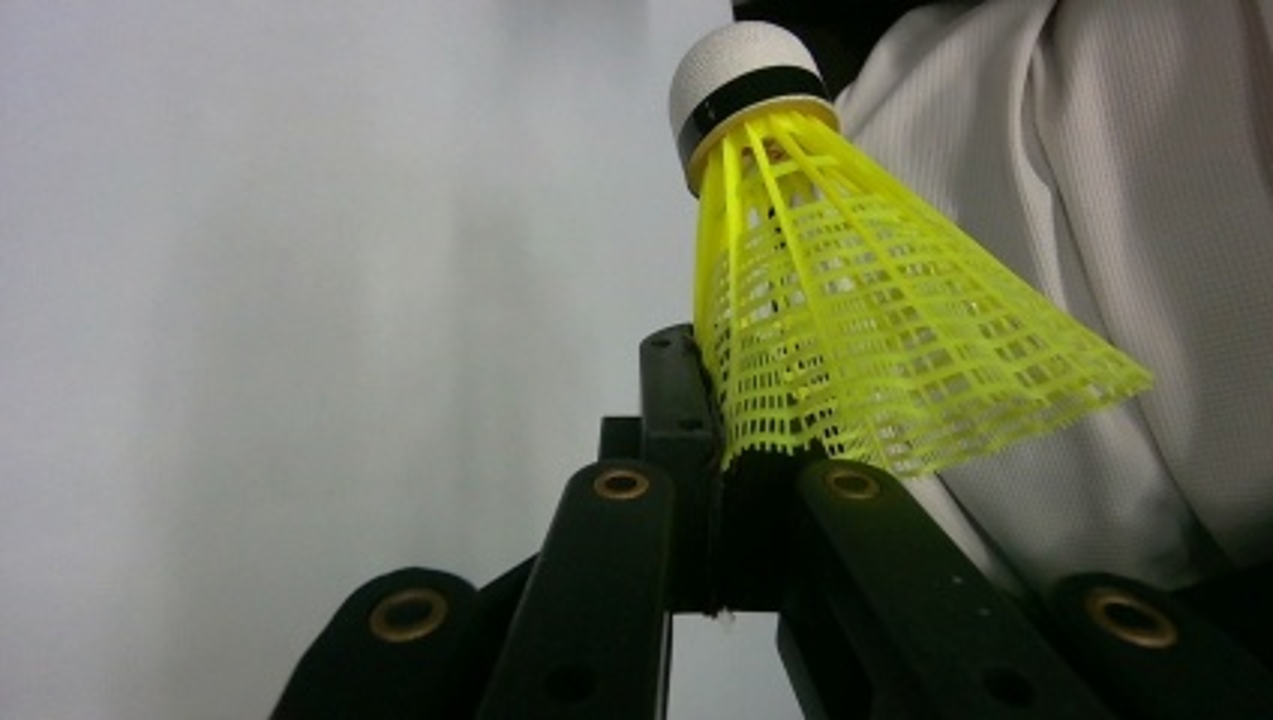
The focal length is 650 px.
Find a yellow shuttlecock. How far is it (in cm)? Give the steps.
Location: (890, 352)
Edge pixels: (725, 422), (930, 207)
Apparent span = √((930 - 725)² + (422 - 207)²) = 297 px
Physical span ≈ 4.0 cm
Distance = focal length · physical span / apparent span = 650 · 4.0 / 297 = 8.8 cm
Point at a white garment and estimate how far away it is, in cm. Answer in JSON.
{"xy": [1067, 115], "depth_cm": 27.1}
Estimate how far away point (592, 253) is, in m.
0.277
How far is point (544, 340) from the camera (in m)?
0.264
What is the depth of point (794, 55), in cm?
9.8
